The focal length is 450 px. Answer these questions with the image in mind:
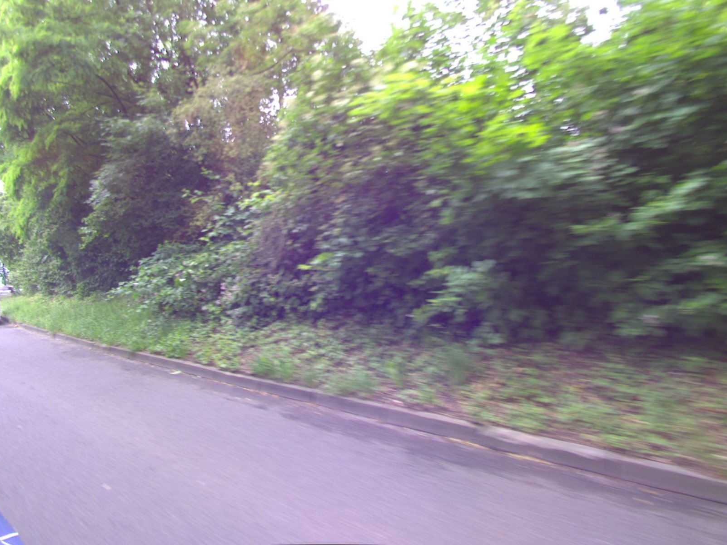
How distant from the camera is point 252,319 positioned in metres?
8.08

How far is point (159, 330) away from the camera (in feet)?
30.2

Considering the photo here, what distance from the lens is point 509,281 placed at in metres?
5.24

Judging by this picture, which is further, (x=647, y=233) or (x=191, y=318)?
(x=191, y=318)

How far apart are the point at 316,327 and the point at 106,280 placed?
41.9ft

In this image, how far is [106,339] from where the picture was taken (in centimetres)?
929

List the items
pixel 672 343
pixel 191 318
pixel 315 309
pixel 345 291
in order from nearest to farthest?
1. pixel 672 343
2. pixel 345 291
3. pixel 315 309
4. pixel 191 318

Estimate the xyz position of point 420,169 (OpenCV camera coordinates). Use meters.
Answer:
(0.81, -1.46, 6.68)

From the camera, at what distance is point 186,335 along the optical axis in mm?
7684

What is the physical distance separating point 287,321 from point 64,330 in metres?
7.50

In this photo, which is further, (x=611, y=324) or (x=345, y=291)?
(x=345, y=291)

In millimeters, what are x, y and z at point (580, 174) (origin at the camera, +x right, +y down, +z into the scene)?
(2172, -963, 4732)

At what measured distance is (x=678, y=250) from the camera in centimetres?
494

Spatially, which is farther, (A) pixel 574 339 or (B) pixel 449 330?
(B) pixel 449 330

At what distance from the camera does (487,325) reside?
5729mm

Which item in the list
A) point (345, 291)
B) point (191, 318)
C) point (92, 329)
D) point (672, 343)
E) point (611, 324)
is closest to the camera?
point (672, 343)

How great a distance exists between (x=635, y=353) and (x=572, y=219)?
147 cm

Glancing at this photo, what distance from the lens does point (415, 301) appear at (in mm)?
6207

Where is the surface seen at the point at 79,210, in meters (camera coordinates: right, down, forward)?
(-10.94, -2.33, 16.70)

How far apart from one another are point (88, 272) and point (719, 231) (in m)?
19.3

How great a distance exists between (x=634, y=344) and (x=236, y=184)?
31.1ft

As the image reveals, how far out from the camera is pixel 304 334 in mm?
7163

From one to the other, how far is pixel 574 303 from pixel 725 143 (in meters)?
2.51
